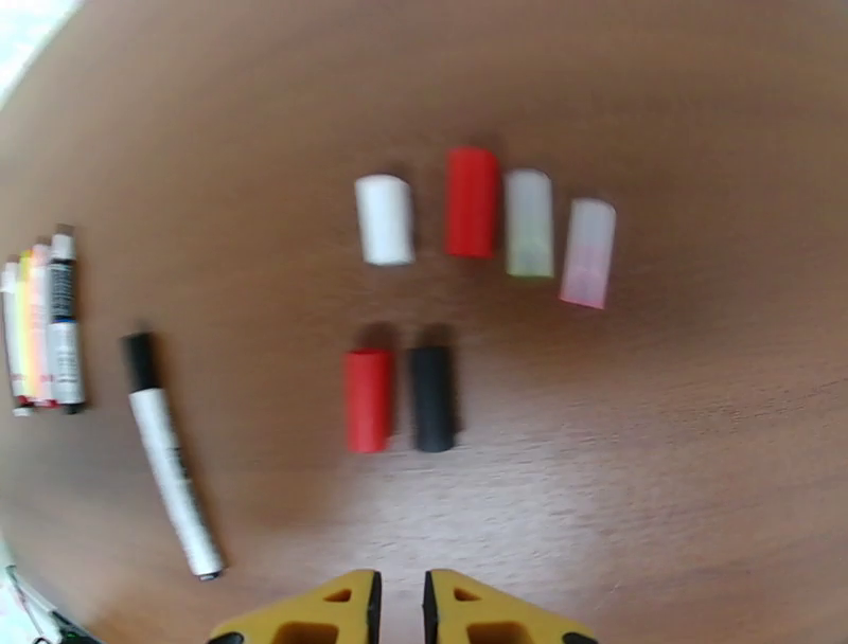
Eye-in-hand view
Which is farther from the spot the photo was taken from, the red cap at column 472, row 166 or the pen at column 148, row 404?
pen
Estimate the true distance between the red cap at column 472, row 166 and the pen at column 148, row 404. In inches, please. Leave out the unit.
7.7
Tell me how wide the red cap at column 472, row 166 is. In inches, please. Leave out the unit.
0.7
